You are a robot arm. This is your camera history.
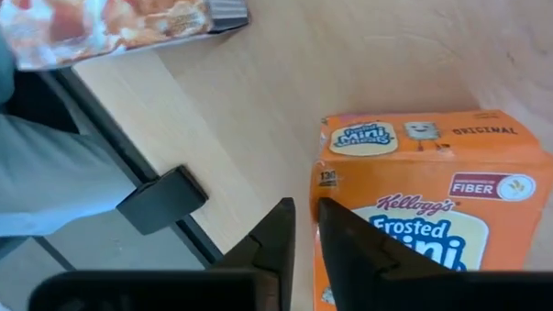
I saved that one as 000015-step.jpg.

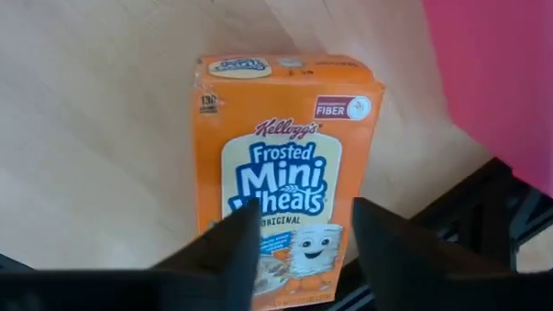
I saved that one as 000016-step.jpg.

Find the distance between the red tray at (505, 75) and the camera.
Close to 99 mm.
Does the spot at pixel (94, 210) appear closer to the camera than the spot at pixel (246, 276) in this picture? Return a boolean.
false
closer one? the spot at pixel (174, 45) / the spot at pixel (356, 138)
The spot at pixel (356, 138) is closer to the camera.
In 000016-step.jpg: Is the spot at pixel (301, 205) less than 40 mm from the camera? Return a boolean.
false
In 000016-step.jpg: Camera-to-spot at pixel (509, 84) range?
The camera is 99 mm from the spot at pixel (509, 84).
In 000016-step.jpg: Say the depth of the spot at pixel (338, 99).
Roughly 90 mm from the viewpoint.
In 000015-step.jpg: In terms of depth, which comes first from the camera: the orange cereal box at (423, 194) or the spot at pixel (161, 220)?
The orange cereal box at (423, 194) is nearer.
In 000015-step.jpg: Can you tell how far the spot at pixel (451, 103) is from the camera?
108 mm, roughly.
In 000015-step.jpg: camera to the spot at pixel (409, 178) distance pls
Roughly 88 mm from the viewpoint.
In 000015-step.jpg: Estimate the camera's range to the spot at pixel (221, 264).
About 60 mm.
